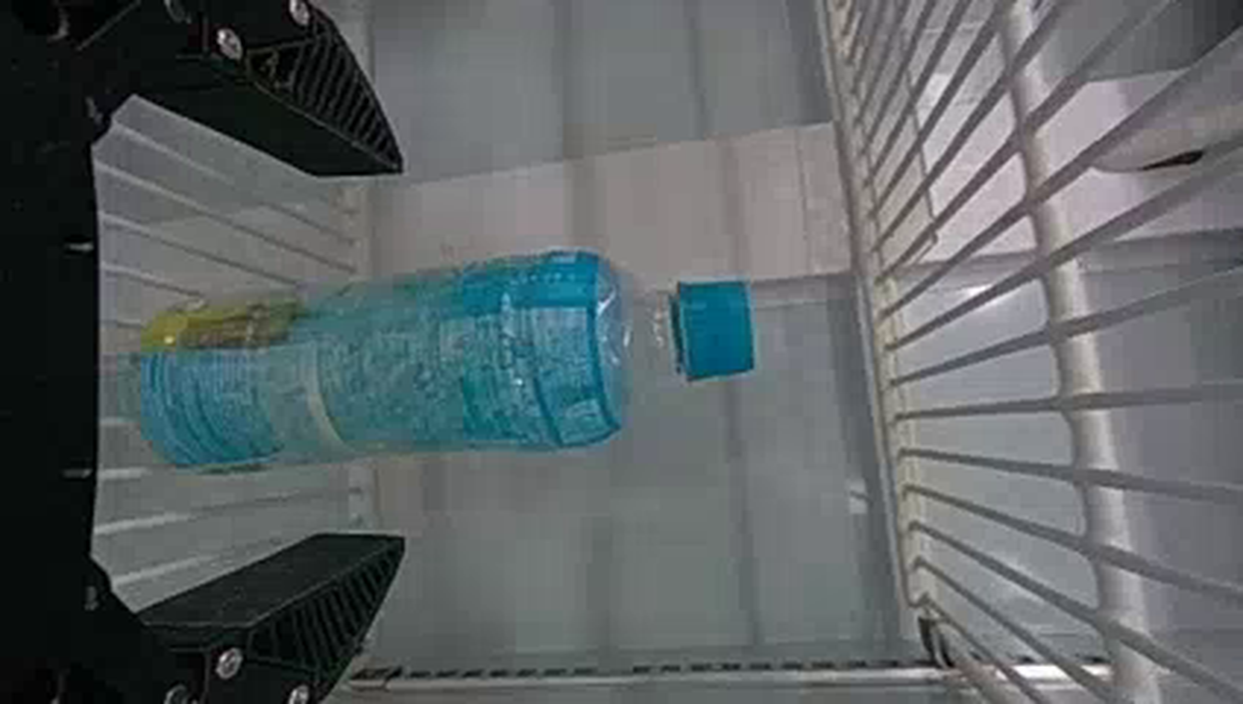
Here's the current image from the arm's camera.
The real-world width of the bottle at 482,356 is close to 5.7 centimeters.
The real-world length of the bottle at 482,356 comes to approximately 20.1 centimeters.
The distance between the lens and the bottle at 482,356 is 18.5 centimeters.
